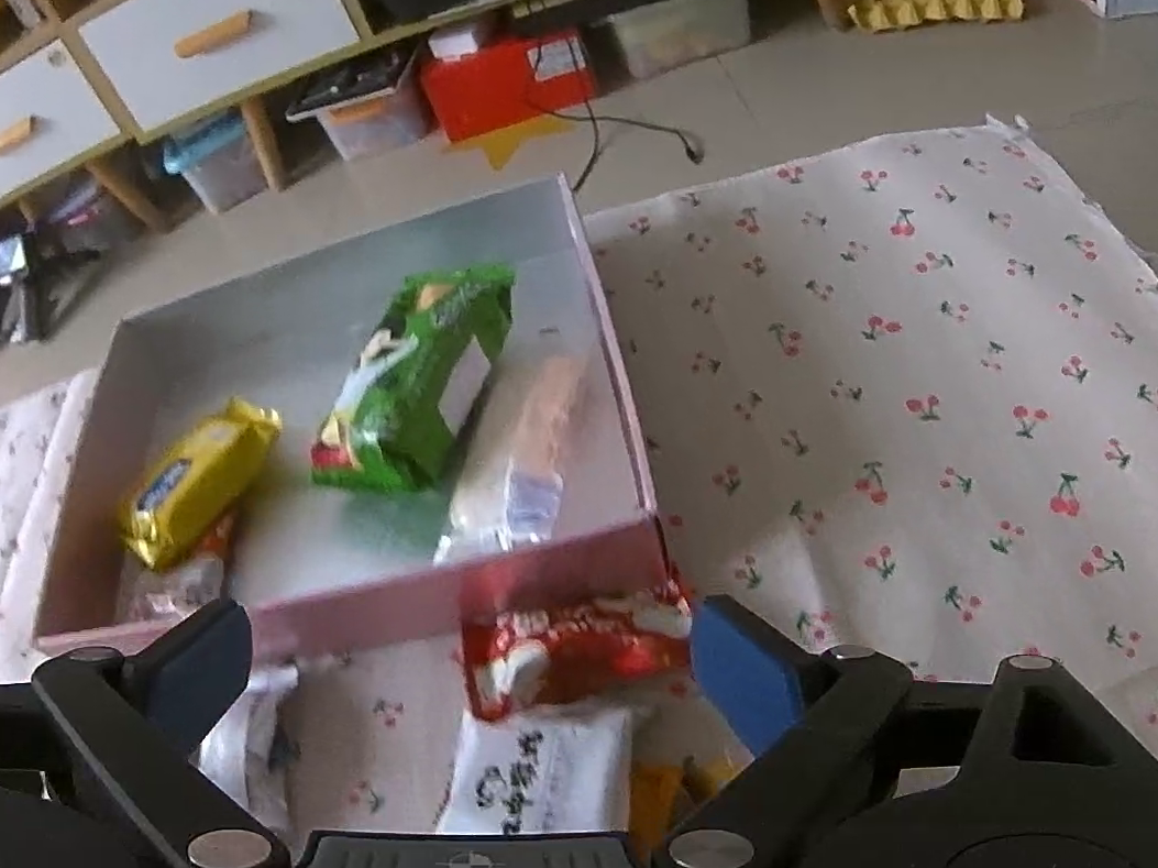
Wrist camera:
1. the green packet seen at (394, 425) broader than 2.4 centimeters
Yes.
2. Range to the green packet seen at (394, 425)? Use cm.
30.0 centimeters.
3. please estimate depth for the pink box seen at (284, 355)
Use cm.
42.0 centimeters.
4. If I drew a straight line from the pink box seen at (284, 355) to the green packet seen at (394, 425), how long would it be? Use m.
0.142 meters.
